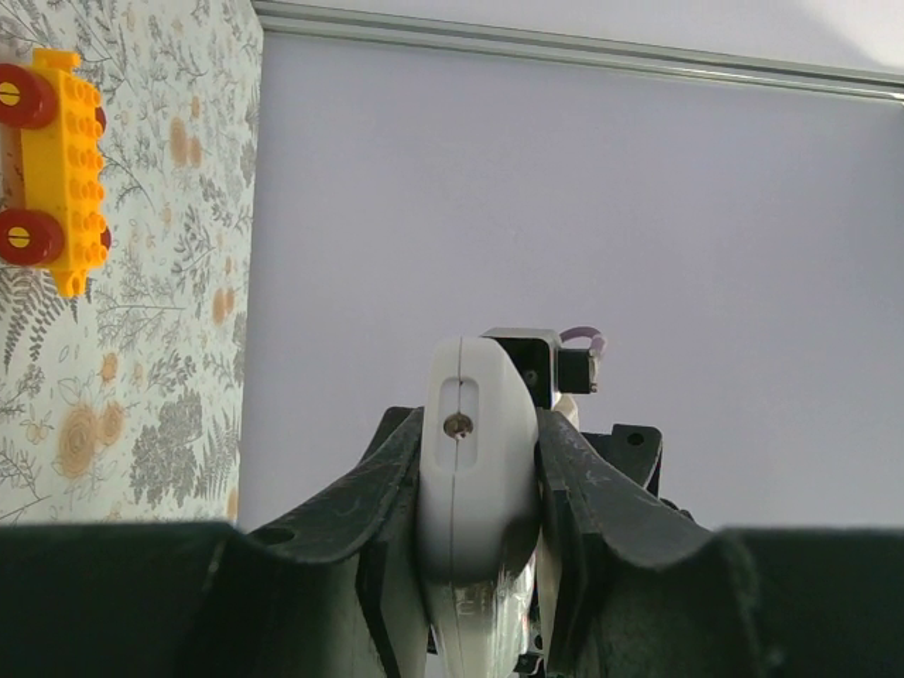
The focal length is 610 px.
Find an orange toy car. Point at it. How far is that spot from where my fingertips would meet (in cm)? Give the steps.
Where the fingertips would meet: pixel (492, 422), depth ≈ 14.9 cm
Orange toy car: pixel (51, 236), depth ≈ 28.6 cm
Ahead = object depth - fingertip depth = 28.6 - 14.9 = 13.7 cm
Right of the fingertips ≈ -21.2 cm
Down from the fingertips ≈ -7.1 cm
Total distance = sqrt(ahead^2 + right^2 + down^2) = sqrt(13.7^2 + (-21.2)^2 + (-7.1)^2) = 26.2 cm
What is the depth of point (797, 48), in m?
0.827
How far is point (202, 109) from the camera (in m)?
0.556
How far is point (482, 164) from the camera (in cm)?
81.8
